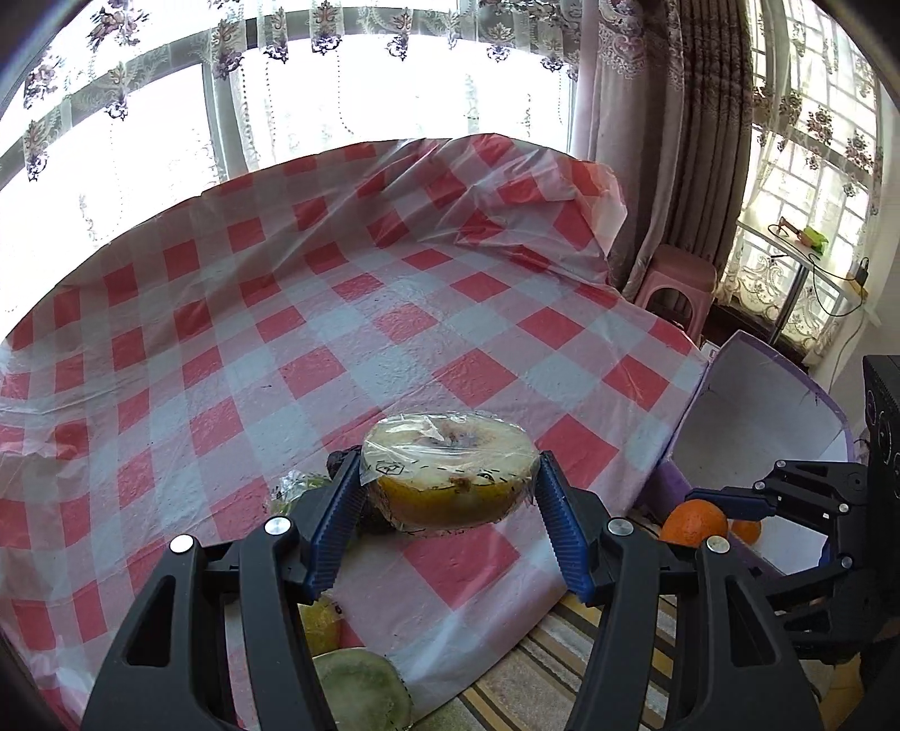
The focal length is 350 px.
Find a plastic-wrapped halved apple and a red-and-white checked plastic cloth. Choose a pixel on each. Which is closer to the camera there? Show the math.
Plastic-wrapped halved apple: at (436, 473), depth ≈ 9.4 cm
Red-and-white checked plastic cloth: at (239, 338), depth ≈ 36.9 cm
Depths: 9.4 < 36.9
Closer to the camera: plastic-wrapped halved apple
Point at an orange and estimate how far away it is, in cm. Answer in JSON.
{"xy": [692, 521], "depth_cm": 13.9}
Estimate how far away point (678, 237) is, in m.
1.278
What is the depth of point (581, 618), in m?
0.162
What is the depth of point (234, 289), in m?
0.425
